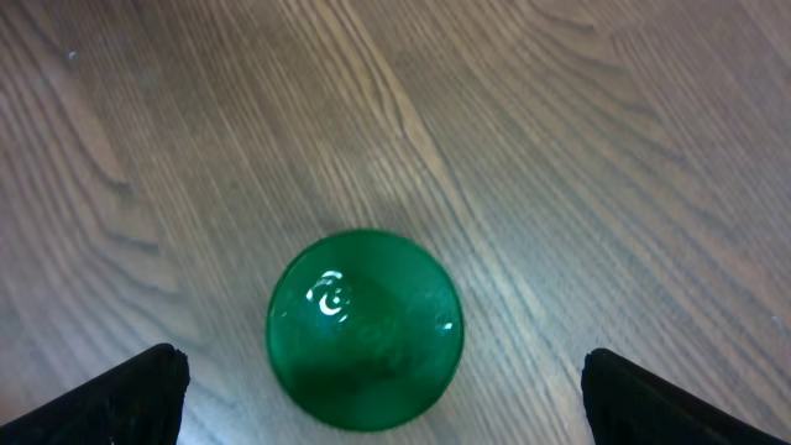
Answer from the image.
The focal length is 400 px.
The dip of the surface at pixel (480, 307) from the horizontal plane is 0°.
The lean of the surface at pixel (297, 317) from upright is 87°.
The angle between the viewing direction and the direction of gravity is 9°.
